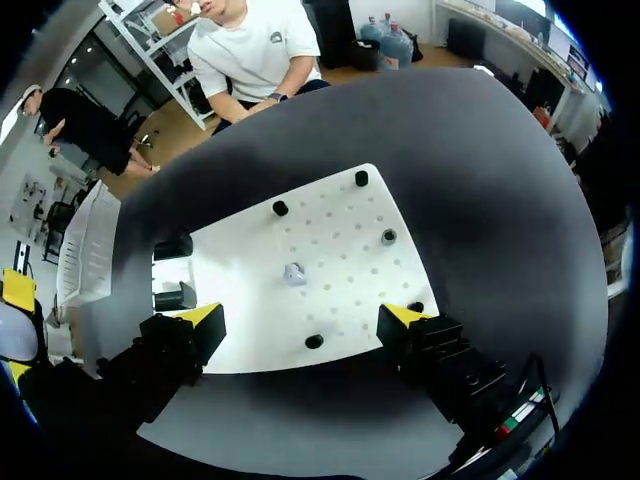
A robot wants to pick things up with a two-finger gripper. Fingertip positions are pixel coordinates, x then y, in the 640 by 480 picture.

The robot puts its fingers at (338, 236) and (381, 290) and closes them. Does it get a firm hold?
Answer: No

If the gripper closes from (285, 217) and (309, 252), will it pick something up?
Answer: No

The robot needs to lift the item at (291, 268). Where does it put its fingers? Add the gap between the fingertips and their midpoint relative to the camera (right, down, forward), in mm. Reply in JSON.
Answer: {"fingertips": [[291, 299], [311, 259]], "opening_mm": 36, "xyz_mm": [-5, 37, 166]}

